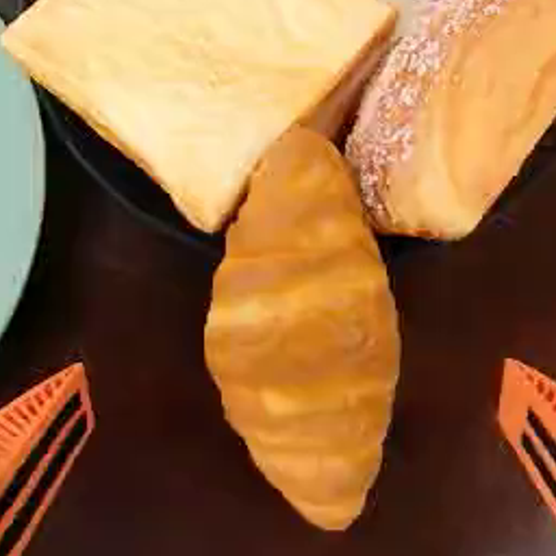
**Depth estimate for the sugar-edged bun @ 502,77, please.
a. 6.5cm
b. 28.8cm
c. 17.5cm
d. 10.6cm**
c.

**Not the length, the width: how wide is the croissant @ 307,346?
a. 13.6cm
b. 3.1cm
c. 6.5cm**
c.

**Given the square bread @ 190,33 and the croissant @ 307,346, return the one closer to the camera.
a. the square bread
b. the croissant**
b.

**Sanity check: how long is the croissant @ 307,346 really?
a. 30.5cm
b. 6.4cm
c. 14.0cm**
c.

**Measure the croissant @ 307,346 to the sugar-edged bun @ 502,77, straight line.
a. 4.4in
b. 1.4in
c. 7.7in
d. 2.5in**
a.

